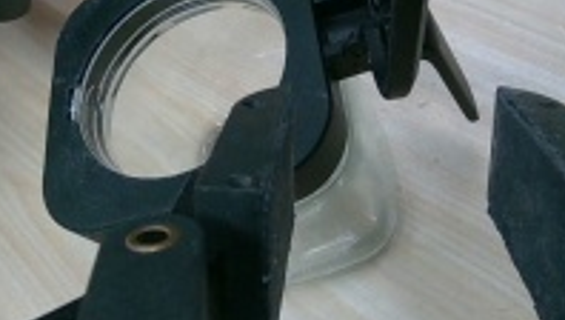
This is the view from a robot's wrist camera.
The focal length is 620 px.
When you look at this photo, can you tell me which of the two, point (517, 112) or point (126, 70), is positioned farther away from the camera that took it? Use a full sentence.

From the camera's viewpoint, the farther of point (517, 112) and point (126, 70) is point (126, 70).

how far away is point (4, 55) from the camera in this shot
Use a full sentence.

The z-distance from the camera to point (4, 55) is 309 millimeters.

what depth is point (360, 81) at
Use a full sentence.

In camera coordinates, point (360, 81) has a depth of 230 millimeters.

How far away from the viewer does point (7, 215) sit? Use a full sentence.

From the lens, point (7, 215) is about 269 millimeters away.

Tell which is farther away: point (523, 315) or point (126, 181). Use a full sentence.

Looking at point (523, 315) and point (126, 181), the one further back is point (523, 315).

